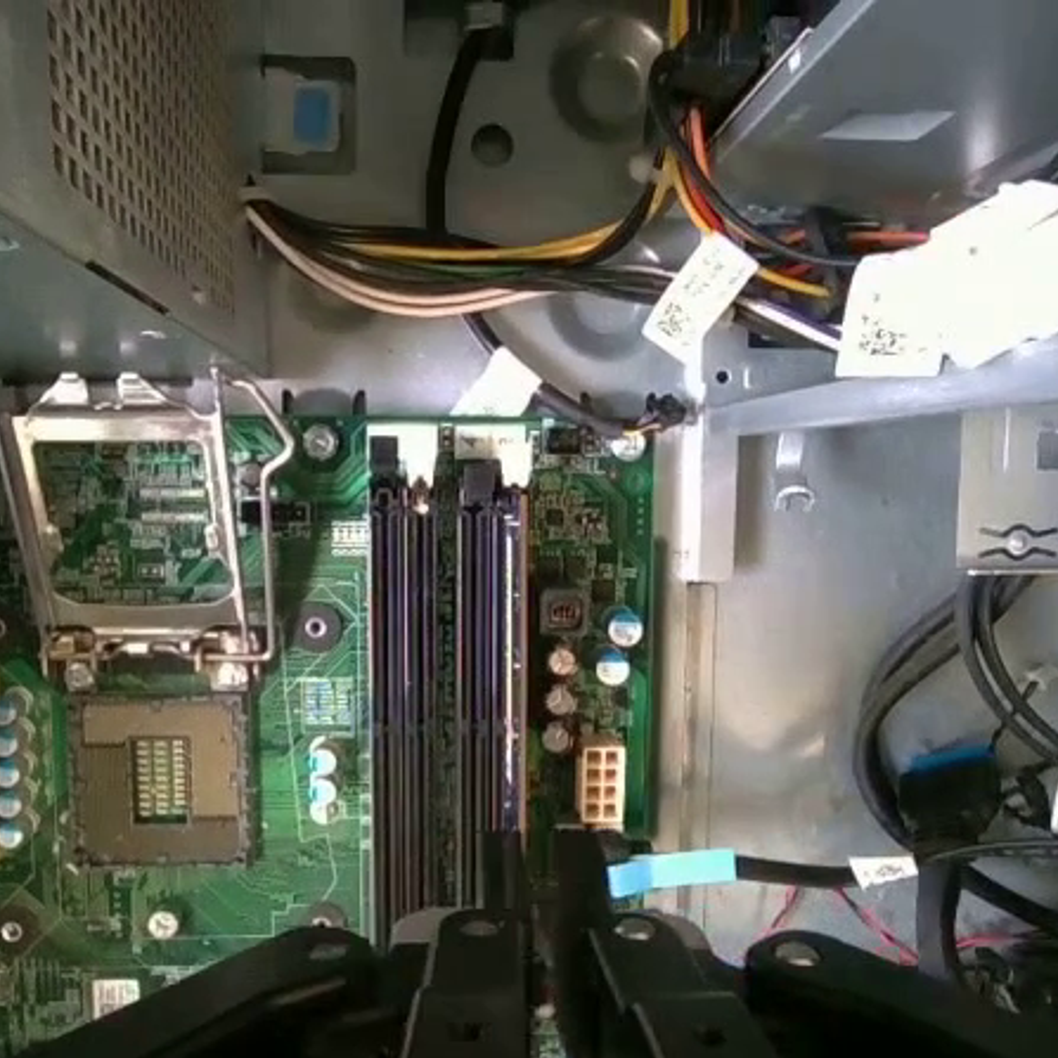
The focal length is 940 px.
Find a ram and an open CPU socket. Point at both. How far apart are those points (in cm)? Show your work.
Ram: pixel (484, 687), depth ≈ 21.9 cm
Open CPU socket: pixel (159, 784), depth ≈ 22.3 cm
Gap across the image ≈ 8.1 cm
Depth gap = 22.3 - 21.9 = 0.4 cm
Distance = √(gap across the image² + depth gap²) = √(8.1² + 0.4²) = 8.1 cm
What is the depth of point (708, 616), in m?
0.243
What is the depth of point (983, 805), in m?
0.227
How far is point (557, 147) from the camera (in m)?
0.222
